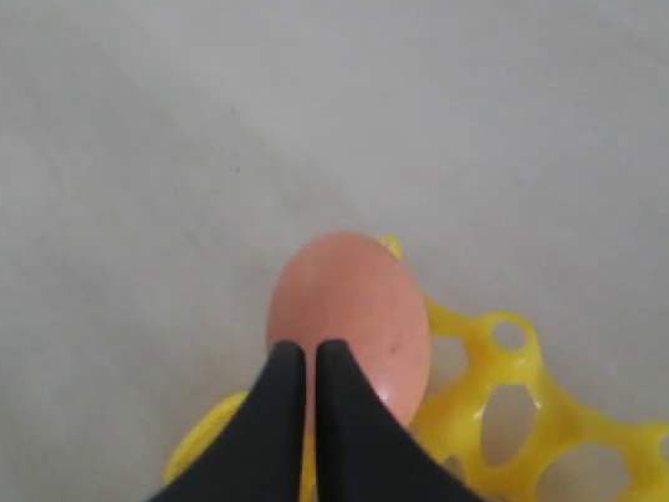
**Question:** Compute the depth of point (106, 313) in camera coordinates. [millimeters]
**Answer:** 238mm

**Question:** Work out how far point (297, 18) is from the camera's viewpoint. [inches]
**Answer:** 13.1in

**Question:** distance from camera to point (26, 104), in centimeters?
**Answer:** 29.4cm

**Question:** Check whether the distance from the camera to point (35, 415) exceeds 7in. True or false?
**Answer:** true

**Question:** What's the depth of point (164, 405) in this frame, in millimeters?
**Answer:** 219mm

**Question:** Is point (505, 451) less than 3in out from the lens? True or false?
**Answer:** false

